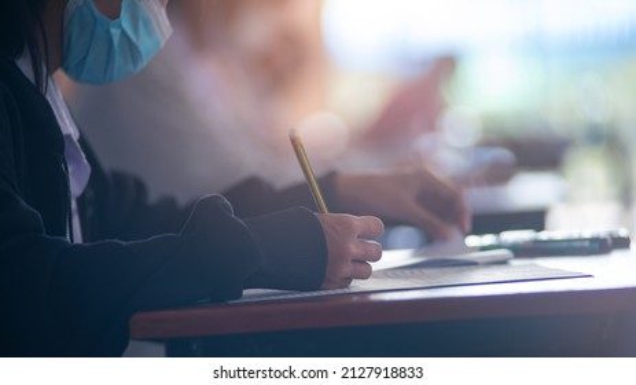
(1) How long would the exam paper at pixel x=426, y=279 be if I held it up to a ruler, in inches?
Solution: Approx. 10.6 inches
